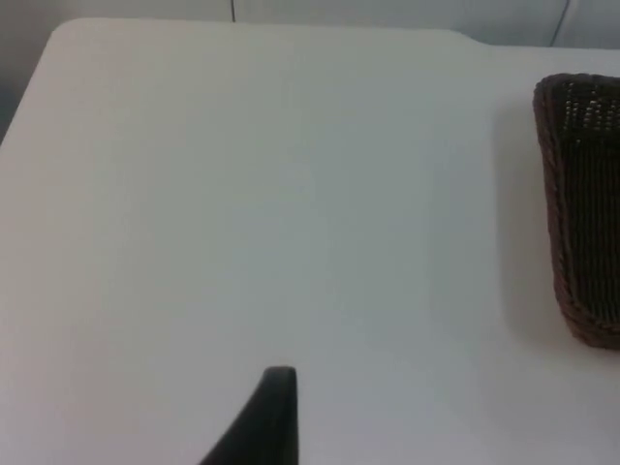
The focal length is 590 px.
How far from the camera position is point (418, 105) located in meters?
0.650

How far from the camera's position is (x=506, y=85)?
674 mm

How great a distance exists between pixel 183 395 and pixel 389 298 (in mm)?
185

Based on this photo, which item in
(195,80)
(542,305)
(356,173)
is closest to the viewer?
(542,305)

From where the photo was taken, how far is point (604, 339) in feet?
1.479

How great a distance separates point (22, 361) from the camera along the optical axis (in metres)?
0.463

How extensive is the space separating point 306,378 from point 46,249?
0.843ft

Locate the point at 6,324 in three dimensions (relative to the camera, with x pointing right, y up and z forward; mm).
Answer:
(-247, -65, 482)

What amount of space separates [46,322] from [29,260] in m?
0.066

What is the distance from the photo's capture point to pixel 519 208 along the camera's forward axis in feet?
1.867

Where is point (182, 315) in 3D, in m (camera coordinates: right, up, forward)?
(-0.108, -0.060, 0.491)

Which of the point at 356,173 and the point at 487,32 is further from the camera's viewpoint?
the point at 487,32

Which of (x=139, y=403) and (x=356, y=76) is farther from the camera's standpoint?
(x=356, y=76)

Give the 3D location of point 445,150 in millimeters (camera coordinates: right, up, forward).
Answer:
(135, 95, 611)

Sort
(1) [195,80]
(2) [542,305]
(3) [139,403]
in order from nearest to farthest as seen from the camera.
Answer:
(3) [139,403] < (2) [542,305] < (1) [195,80]

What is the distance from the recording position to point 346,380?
464 millimetres

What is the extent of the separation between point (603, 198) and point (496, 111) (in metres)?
0.149

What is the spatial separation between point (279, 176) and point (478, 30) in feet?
1.112

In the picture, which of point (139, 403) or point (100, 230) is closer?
point (139, 403)

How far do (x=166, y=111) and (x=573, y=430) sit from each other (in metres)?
0.483

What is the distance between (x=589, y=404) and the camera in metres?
0.459

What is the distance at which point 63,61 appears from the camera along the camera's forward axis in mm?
672

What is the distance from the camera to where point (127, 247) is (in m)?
0.529
